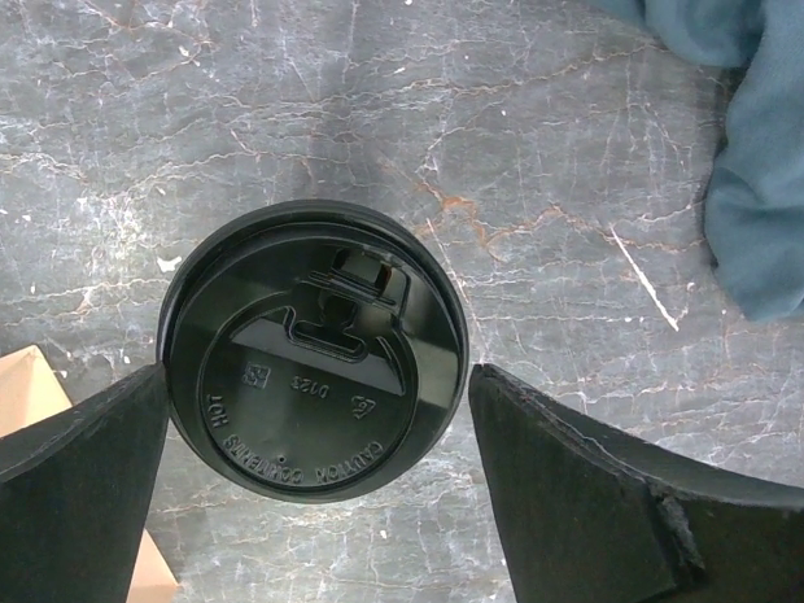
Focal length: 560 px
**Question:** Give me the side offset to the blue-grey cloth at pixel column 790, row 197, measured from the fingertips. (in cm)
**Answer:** 19.8 cm right

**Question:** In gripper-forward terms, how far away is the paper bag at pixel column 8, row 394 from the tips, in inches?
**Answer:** Approx. 2.3 in

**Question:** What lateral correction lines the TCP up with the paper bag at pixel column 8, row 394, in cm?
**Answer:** 15.2 cm left

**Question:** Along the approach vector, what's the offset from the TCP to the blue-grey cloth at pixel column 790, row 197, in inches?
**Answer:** Approx. 4.1 in

